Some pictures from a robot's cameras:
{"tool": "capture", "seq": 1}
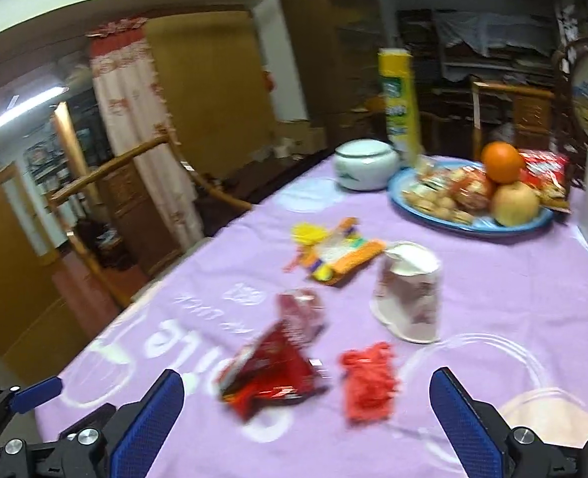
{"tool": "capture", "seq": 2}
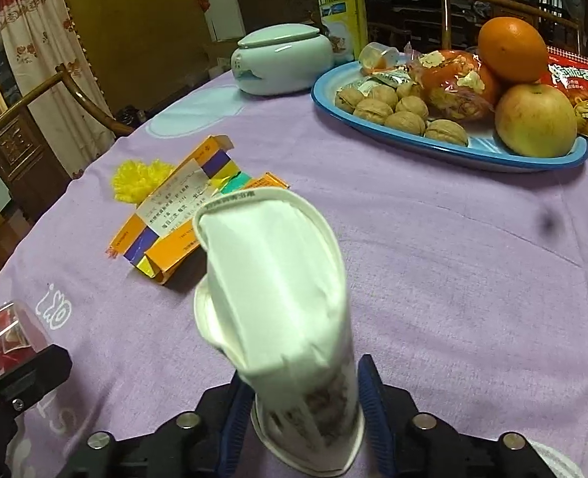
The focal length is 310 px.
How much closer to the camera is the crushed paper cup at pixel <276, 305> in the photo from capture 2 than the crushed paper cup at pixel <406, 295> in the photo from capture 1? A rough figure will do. 21 cm
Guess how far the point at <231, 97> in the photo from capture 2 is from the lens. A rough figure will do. Approx. 40 cm
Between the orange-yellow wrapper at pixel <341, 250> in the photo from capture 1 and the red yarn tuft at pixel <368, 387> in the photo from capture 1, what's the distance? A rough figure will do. Approx. 23 cm
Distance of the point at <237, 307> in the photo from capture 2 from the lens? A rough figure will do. Approx. 7 cm
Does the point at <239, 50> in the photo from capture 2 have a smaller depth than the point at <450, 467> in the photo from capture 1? No
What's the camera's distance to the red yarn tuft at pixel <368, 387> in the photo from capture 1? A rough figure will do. Approx. 22 cm
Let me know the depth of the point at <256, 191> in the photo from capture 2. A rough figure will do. Approx. 9 cm
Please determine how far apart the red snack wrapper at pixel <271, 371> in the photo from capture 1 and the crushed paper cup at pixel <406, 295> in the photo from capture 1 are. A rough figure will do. Approx. 15 cm
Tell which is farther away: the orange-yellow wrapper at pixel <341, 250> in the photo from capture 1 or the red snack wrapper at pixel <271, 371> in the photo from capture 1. The orange-yellow wrapper
